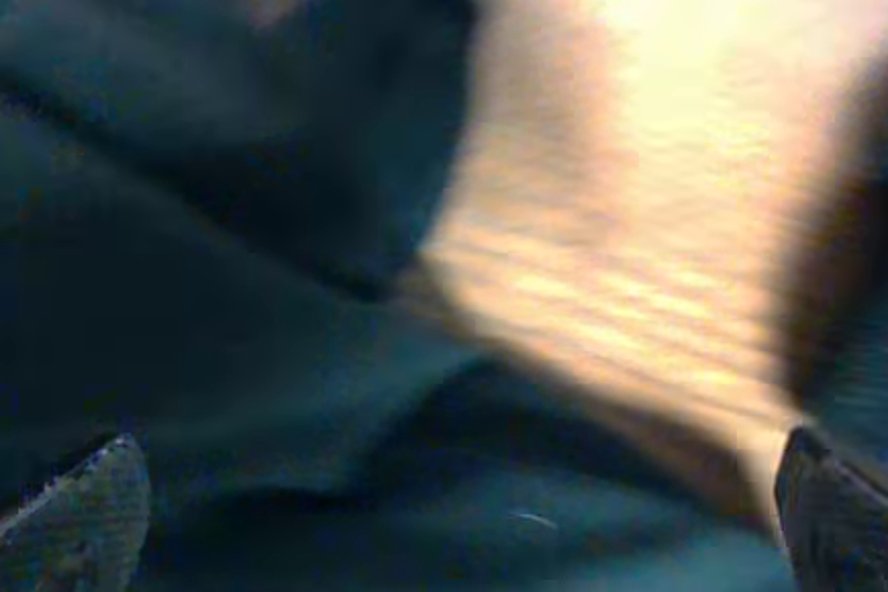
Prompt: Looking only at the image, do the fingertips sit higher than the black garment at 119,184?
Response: no

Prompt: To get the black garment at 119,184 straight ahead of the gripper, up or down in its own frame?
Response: up

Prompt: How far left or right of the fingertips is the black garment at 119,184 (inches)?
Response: 2.1 in left

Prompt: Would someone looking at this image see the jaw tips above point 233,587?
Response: yes

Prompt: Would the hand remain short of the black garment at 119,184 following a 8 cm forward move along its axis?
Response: no

